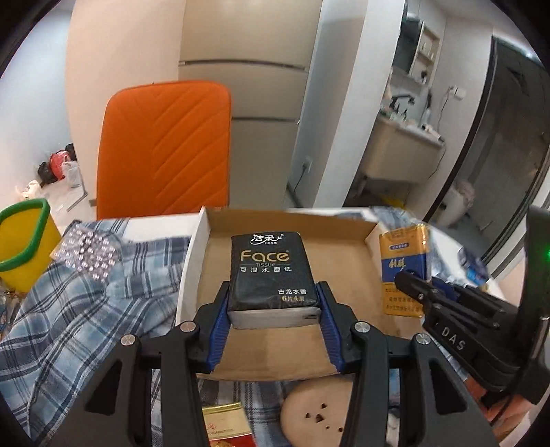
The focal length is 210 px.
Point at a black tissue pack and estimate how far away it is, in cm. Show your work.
Location: (272, 289)
Edge pixels: (230, 281), (312, 278)
Apparent size = sqrt((312 - 230)^2 + (281 - 278)^2) = 82 px
True size ≈ 4.4 cm
Distance = focal length * true size / apparent size = 210 * 4.4 / 82 = 11.3 cm
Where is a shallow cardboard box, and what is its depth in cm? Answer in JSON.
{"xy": [342, 249], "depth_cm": 28.4}
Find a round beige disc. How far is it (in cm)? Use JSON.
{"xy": [314, 412], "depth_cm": 12.9}
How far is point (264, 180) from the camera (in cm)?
103.7
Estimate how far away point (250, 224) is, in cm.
26.4
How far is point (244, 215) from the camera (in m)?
0.254
